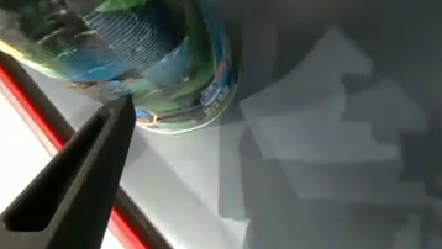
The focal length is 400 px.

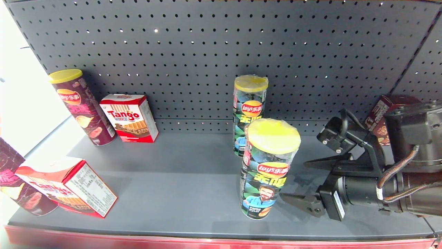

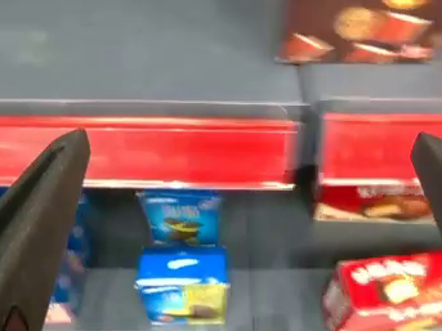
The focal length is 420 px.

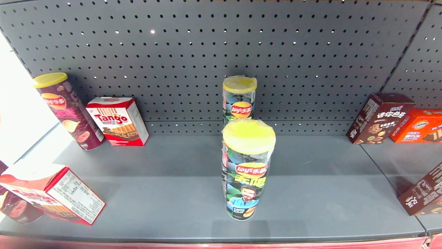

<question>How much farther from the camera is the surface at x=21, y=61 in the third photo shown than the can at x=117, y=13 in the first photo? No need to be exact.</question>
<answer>16 cm</answer>
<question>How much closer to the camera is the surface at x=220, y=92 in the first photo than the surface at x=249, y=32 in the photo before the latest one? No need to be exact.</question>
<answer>8 cm</answer>
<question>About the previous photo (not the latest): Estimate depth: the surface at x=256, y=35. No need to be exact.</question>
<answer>26 cm</answer>
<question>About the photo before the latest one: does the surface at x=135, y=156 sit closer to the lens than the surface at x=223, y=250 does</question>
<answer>Yep</answer>
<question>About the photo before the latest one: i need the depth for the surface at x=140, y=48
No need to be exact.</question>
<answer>26 cm</answer>
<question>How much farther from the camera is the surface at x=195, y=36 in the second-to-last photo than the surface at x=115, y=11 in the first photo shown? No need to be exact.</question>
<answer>18 cm</answer>
